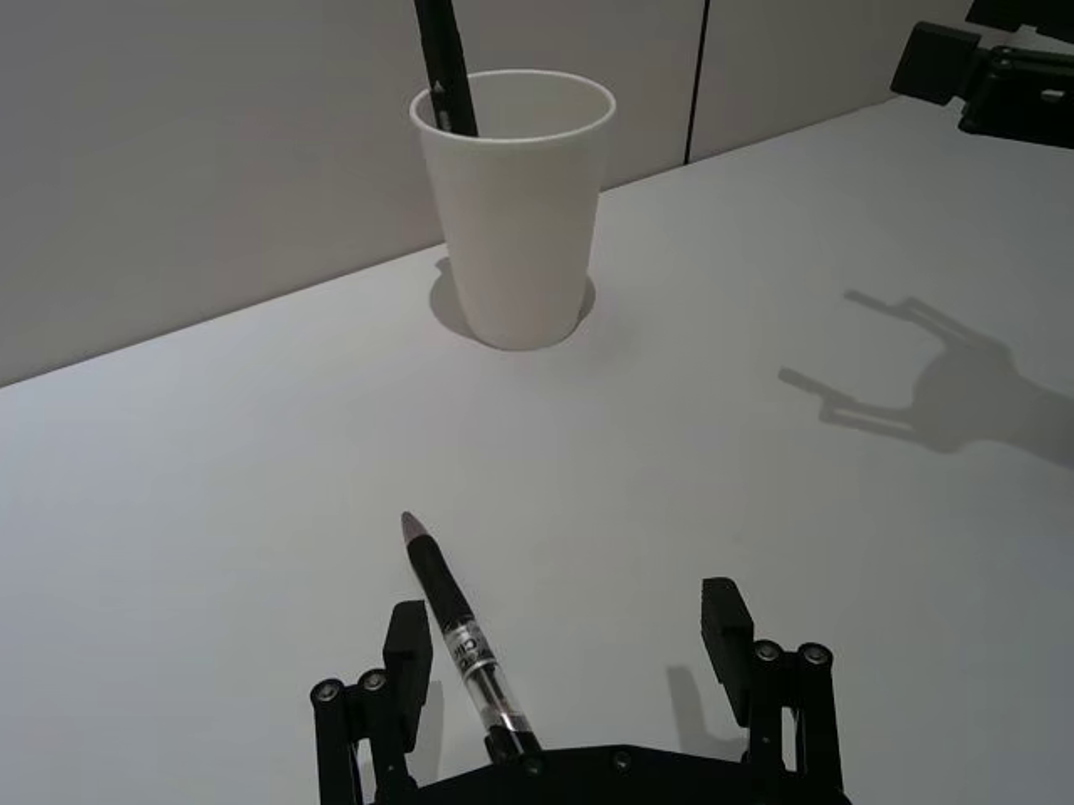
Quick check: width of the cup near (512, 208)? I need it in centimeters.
7.4

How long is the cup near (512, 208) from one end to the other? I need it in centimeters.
12.8

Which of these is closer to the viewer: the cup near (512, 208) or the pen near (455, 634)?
pen

